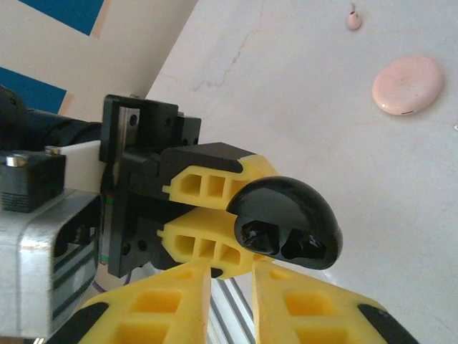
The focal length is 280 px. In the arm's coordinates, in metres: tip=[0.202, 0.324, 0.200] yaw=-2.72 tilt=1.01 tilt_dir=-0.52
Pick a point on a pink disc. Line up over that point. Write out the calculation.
Pink disc: pixel (408, 84)
Where the gripper would land: (390, 263)
Offset right in the picture ≈ 0.037 m
Offset up in the picture ≈ 0.137 m
Picture right, in the arm's axes = (cos(yaw), sin(yaw)) = (cos(-2.72), sin(-2.72)) = (-0.912, -0.409)
Picture up, in the arm's axes = (-sin(yaw), cos(yaw)) = (0.409, -0.912)
Move = offset right × picture right + offset up × picture up = 0.037 × (-0.912, -0.409) + 0.137 × (0.409, -0.912) = (0.022, -0.140) m
New position = tip + move = (0.202, 0.324) + (0.022, -0.140) = (0.224, 0.184) m
Distance to move = √(0.022² + (-0.140)²) = 0.142 m
Lined up before moving (within 0.02 m)? 0.142 ≥ 0.02, so no
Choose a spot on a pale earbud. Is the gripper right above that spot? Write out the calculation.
Pale earbud: pixel (353, 18)
Where the gripper would land: (390, 263)
Offset right in the picture ≈ 0.003 m
Offset up in the picture ≈ 0.232 m
Picture right, in the arm's axes = (cos(yaw), sin(yaw)) = (cos(-2.72), sin(-2.72)) = (-0.912, -0.409)
Picture up, in the arm's axes = (-sin(yaw), cos(yaw)) = (0.409, -0.912)
Move = offset right × picture right + offset up × picture up = 0.003 × (-0.912, -0.409) + 0.232 × (0.409, -0.912) = (0.092, -0.213) m
New position = tip + move = (0.202, 0.324) + (0.092, -0.213) = (0.294, 0.111) m
Distance to move = √(0.092² + (-0.213)²) = 0.232 m
Lined up (within 0.02 m)? 0.232 ≥ 0.02, so no
